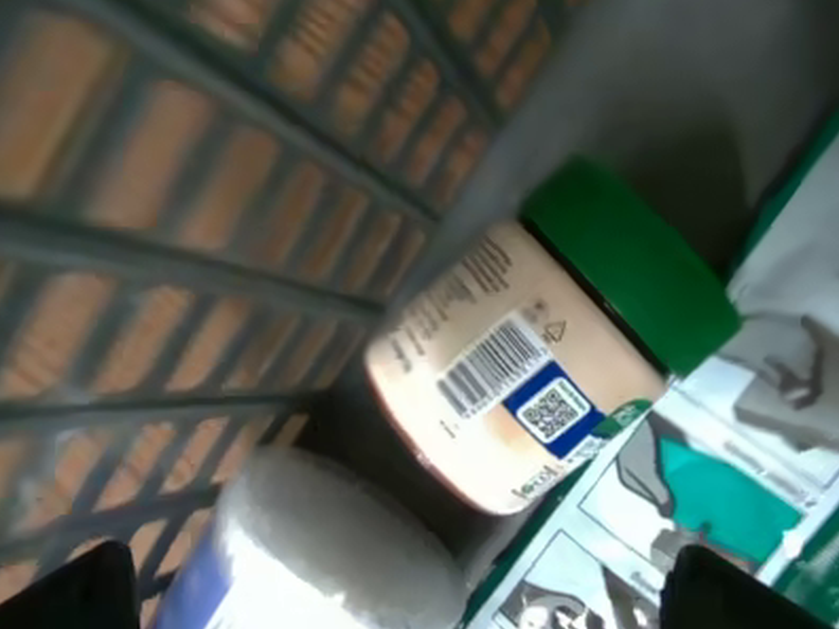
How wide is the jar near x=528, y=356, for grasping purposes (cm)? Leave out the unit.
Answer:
5.8
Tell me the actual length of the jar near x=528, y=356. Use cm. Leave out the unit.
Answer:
8.4
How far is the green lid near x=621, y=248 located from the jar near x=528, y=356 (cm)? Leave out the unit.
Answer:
3.5
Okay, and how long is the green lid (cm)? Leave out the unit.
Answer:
6.0
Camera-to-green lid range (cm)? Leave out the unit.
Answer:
16.6
